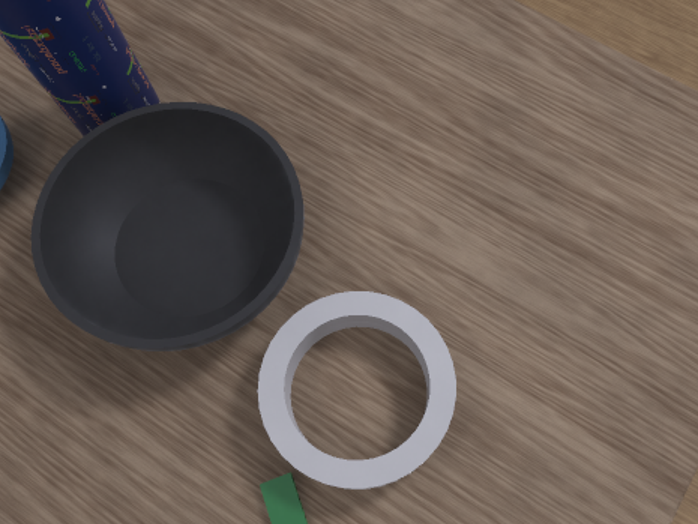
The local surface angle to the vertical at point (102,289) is 47°.
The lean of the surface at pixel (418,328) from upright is 89°.
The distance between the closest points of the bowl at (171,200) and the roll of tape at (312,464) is 13mm.
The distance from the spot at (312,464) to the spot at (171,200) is 184mm.
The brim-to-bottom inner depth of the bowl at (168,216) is 39mm.
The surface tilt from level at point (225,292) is 1°.
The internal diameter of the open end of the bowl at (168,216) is 135mm.
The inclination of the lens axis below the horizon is 68°.
